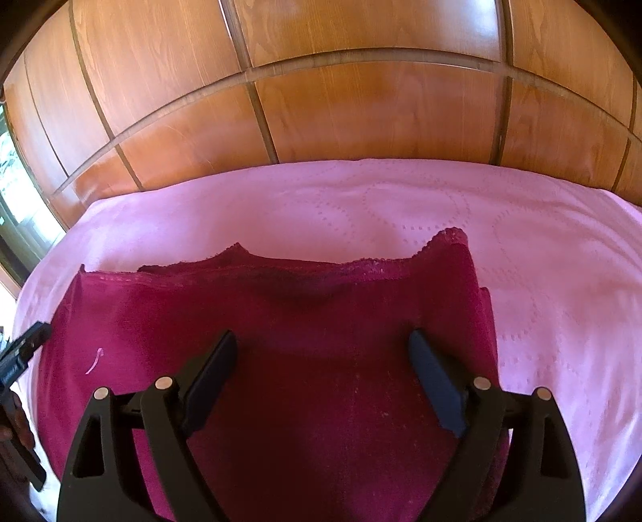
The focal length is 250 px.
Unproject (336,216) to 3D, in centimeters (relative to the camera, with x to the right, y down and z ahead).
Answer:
(1.8, -5.3, 24.4)

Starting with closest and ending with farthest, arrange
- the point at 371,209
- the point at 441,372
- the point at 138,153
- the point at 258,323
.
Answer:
the point at 441,372, the point at 258,323, the point at 371,209, the point at 138,153

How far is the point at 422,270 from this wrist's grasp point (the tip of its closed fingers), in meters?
0.07

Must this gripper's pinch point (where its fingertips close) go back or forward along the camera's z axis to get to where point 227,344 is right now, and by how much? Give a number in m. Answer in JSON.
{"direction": "back", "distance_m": 0.026}

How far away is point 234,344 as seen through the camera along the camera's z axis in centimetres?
11.1

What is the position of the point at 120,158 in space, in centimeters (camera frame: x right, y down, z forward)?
(-49.0, -27.3, 41.3)

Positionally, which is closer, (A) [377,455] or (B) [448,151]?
(A) [377,455]

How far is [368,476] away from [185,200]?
0.41 meters

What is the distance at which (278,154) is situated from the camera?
15.56 inches

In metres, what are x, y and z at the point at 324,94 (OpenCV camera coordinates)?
(0.008, -0.262, 0.303)

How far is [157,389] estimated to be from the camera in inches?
2.48

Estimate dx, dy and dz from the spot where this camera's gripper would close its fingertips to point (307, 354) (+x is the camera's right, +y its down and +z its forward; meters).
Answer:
(-0.007, 0.006, -0.012)

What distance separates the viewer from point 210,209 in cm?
30.8

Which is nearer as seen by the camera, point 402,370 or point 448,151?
point 402,370

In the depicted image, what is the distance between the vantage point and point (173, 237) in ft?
0.94

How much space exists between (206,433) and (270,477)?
38mm

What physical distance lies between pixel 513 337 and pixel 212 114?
1.645ft

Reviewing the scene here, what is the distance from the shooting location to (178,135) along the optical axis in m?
0.38

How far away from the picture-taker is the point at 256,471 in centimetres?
7.9

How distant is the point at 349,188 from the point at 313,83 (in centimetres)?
18.6

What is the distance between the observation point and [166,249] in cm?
27.3

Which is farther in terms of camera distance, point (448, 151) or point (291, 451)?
point (448, 151)

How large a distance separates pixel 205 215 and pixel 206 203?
0.04 meters

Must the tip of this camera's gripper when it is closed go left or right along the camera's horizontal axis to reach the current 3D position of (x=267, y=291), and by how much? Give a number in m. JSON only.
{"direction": "left", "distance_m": 0.032}

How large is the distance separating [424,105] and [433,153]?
0.272 ft

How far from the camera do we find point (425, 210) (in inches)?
8.94

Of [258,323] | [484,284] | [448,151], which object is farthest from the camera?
[448,151]
